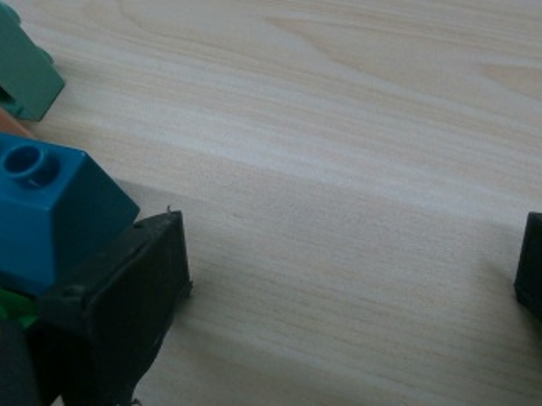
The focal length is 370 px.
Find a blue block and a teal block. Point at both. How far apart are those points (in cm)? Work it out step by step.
Blue block: at (46, 208), depth: about 7.7 cm
Teal block: at (7, 65), depth: about 11.3 cm
Gap in the image plane: about 5.8 cm
Depth gap = 11.3 - 7.7 = 3.6 cm
Total distance = sqrt(gap in the image plane^2 + depth gap^2) = sqrt(5.8^2 + 3.6^2) = 6.8 cm
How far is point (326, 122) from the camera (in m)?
0.13
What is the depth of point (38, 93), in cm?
12.4
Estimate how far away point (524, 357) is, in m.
0.09
